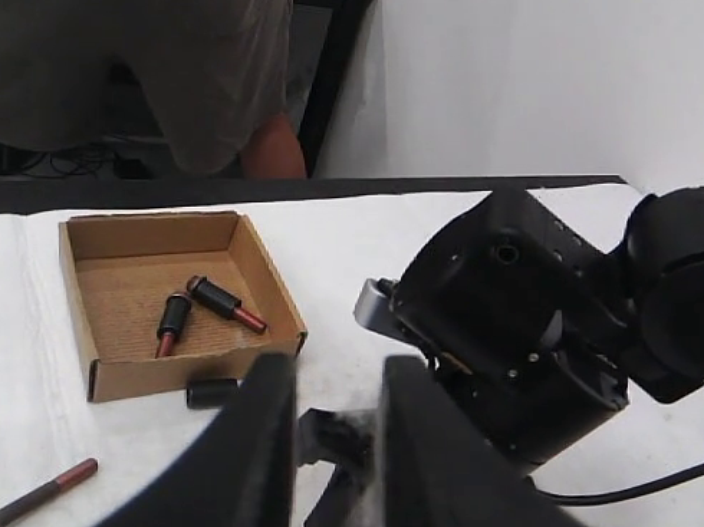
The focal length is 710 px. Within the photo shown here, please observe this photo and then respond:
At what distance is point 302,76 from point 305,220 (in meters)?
0.863

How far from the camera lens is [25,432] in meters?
0.444

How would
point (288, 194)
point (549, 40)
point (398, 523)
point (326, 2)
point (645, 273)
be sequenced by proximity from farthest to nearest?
1. point (326, 2)
2. point (549, 40)
3. point (288, 194)
4. point (645, 273)
5. point (398, 523)

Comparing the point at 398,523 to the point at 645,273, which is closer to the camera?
the point at 398,523

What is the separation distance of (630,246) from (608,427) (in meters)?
0.324

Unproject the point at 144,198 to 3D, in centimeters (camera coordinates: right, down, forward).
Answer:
(-19.6, -6.1, 66.4)

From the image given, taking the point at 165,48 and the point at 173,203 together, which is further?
the point at 165,48

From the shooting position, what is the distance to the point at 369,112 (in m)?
1.469

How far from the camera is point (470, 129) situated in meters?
1.220

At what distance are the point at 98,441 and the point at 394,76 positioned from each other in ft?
3.490

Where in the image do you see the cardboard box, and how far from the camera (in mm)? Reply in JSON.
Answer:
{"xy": [102, 374], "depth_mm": 459}

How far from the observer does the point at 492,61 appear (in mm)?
1142

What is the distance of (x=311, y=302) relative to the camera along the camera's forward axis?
24.24 inches

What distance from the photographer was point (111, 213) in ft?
2.080

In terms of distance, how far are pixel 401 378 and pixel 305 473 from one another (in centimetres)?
39.1

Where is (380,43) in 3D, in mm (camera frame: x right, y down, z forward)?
(56, -440, 1395)

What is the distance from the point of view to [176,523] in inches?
2.76

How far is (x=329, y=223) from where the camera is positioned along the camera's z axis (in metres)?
0.718
